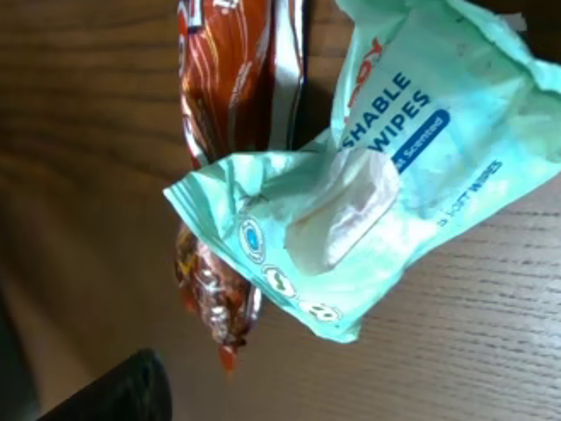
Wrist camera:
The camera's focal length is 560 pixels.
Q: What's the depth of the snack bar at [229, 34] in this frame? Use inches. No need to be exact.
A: 6 in
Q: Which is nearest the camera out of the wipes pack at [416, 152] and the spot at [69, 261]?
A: The wipes pack at [416, 152]
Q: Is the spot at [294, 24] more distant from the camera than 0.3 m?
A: No
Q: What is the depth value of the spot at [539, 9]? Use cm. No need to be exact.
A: 13 cm
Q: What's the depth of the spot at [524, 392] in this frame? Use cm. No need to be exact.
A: 18 cm
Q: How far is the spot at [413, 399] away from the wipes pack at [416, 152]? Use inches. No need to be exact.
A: 5 in
